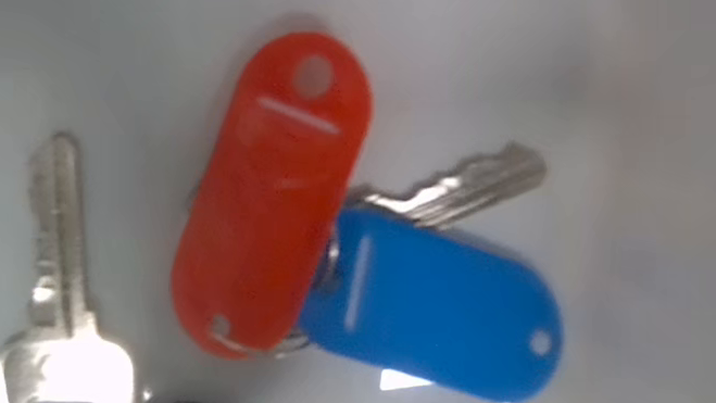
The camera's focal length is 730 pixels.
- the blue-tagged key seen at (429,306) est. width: 2.1 cm.
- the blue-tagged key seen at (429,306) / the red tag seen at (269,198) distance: 3.1 cm.
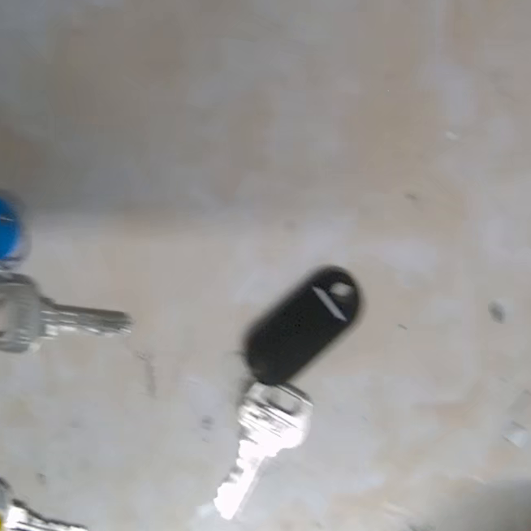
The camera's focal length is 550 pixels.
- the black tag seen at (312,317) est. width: 2.2 cm.
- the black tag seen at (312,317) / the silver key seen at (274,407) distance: 3.5 cm.
